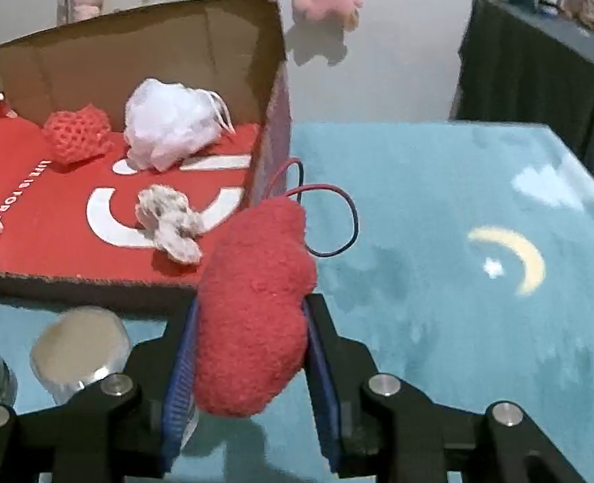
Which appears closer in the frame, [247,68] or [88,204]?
[88,204]

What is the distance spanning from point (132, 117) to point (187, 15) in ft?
0.378

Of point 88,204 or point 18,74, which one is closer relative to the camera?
point 88,204

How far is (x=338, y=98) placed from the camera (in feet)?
4.038

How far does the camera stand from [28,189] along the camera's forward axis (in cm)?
35.6

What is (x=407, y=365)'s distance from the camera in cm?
21.0

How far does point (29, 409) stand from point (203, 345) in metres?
0.161

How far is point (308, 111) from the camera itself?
4.158 feet

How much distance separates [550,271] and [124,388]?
0.891 ft

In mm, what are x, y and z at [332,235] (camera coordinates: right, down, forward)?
(25, -4, 293)

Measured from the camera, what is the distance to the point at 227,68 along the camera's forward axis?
0.385 m

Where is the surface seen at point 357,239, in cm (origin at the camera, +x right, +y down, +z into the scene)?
(4.2, -0.1, 28.9)

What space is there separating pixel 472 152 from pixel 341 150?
0.423ft

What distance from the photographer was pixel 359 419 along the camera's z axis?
78 mm

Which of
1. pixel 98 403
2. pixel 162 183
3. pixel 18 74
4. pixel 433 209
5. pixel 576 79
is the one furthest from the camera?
pixel 576 79

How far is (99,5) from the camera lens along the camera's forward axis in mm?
999

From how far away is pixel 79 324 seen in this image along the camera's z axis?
14.2 centimetres

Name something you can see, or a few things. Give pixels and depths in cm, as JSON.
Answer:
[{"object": "red fuzzy pouch", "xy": [253, 308], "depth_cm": 10.8}, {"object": "small lidded jar", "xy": [81, 349], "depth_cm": 13.3}]
